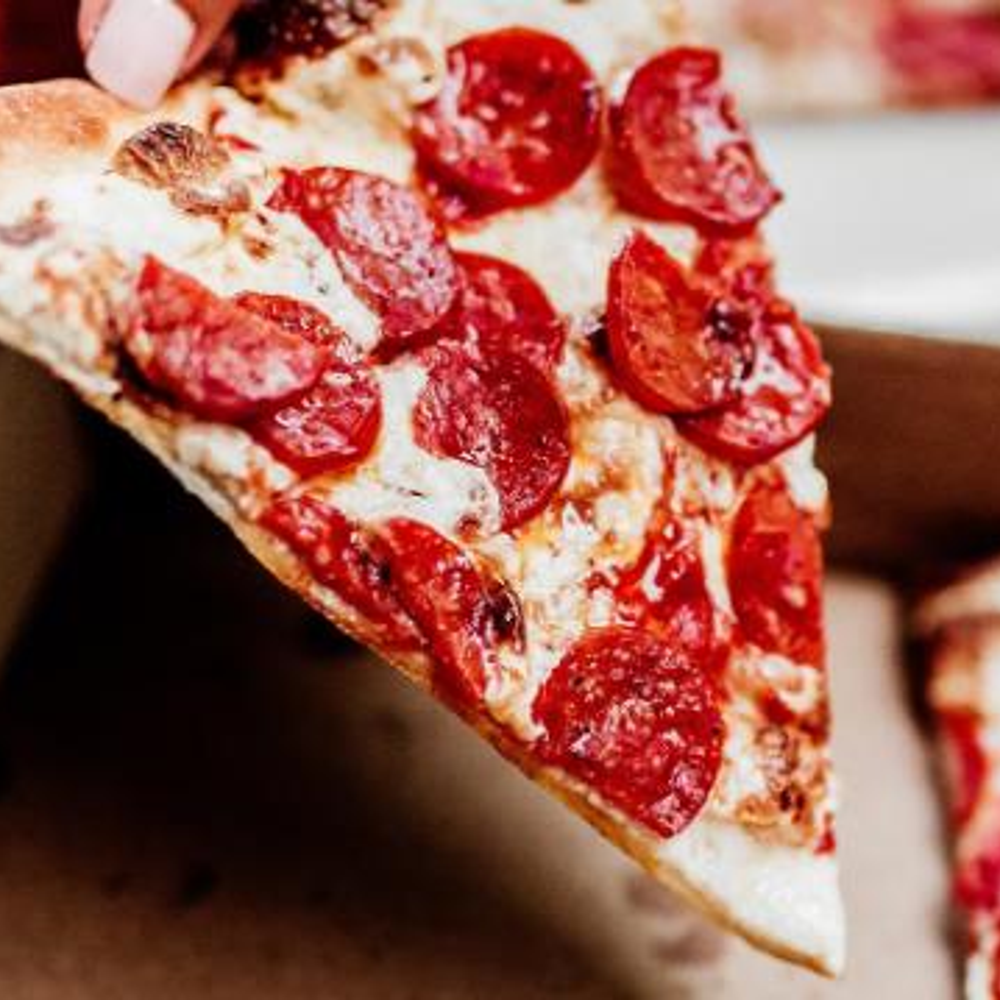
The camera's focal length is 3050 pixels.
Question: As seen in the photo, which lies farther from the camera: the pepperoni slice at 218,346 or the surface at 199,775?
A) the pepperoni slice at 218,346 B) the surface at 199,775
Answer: B

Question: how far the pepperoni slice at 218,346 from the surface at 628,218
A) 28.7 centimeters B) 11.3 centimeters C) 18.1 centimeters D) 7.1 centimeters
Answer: B

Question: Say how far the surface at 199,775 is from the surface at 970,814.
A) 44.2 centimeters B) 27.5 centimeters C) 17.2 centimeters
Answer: C

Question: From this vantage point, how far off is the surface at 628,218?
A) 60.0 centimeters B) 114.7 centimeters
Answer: A

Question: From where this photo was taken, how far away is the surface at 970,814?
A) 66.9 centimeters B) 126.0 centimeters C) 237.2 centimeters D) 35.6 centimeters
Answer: A

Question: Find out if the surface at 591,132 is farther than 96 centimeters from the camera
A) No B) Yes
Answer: A

